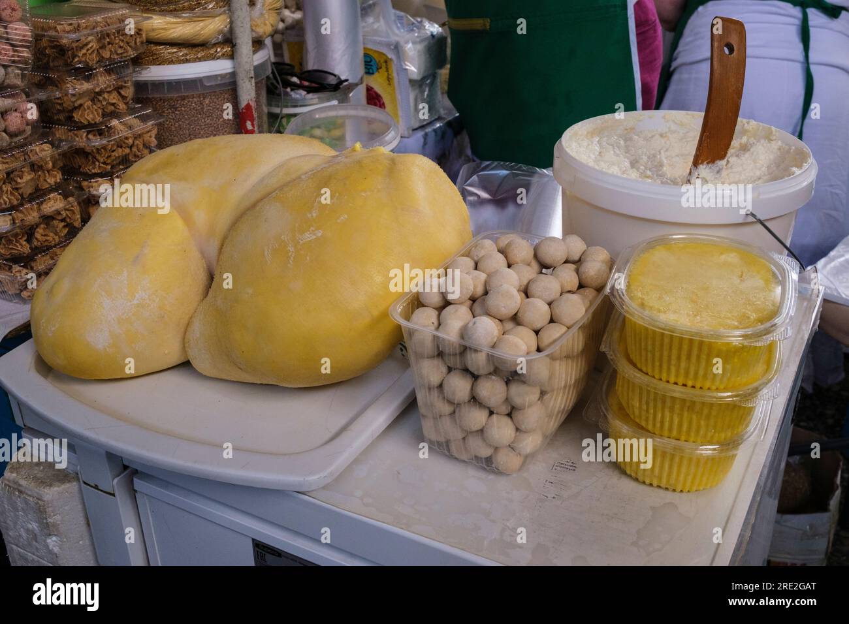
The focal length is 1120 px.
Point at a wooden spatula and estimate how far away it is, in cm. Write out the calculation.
Position in the image: (721, 92)
Edge pixels: (691, 180), (733, 20)
Size in pixels = sqrt((733 - 691)**2 + (180 - 20)**2) = 165 px
Real size ~ 15.3 cm
Distance from the camera = focal length * real size / size in pixels = 1120 * 15.3 / 165 = 103.9 cm
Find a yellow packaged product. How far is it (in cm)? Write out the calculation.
Position in the image: (703, 309)
Edge pixels: (611, 296), (788, 319)
Size in pixels = sqrt((788 - 611)**2 + (319 - 296)**2) = 178 px
Real size ~ 14.7 cm
Distance from the camera = focal length * real size / size in pixels = 1120 * 14.7 / 178 = 92.5 cm
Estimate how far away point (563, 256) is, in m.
1.014
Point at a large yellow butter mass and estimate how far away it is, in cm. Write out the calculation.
Position in the image: (262, 260)
Edge pixels: (31, 318), (465, 209)
Size in pixels = sqrt((465 - 31)**2 + (318 - 209)**2) = 447 px
Real size ~ 42.0 cm
Distance from the camera = focal length * real size / size in pixels = 1120 * 42.0 / 447 = 105.2 cm
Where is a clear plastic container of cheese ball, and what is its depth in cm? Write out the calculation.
Position in the image: (497, 380)
Edge pixels: (416, 397), (595, 360)
Size in pixels = sqrt((595 - 416)**2 + (397 - 360)**2) = 183 px
Real size ~ 15.5 cm
Distance from the camera = focal length * real size / size in pixels = 1120 * 15.5 / 183 = 94.9 cm
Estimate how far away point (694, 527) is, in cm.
92.6
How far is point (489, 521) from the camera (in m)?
0.934
